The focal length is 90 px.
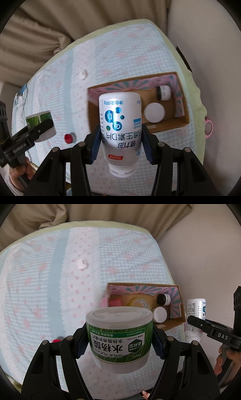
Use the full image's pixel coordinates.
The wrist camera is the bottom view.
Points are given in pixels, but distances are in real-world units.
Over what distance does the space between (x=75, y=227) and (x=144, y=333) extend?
58.2 cm

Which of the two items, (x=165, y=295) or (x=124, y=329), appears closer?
(x=124, y=329)

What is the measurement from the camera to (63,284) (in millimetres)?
301

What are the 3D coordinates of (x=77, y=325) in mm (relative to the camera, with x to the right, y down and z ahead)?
(-146, 96, 283)

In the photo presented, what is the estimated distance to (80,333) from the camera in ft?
0.276

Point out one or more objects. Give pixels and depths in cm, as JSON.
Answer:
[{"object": "green-labelled salicylic acid jar", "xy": [119, 336], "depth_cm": 6.9}, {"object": "yellow-lidded tin", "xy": [140, 303], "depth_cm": 34.7}]

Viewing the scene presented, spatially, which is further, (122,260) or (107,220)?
(107,220)

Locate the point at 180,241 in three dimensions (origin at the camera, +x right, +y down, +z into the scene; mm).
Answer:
(462, -435, 503)

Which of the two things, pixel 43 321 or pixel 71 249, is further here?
pixel 71 249

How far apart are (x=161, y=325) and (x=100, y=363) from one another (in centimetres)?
30.7

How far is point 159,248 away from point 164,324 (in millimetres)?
428

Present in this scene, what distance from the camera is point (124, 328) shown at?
0.068 meters

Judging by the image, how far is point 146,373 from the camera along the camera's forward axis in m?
0.280

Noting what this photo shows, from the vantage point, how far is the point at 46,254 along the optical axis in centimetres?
30.2

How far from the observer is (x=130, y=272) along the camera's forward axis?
37.7cm

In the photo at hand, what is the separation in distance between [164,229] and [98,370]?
0.991 metres

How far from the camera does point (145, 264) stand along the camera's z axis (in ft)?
1.334

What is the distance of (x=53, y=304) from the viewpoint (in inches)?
10.84
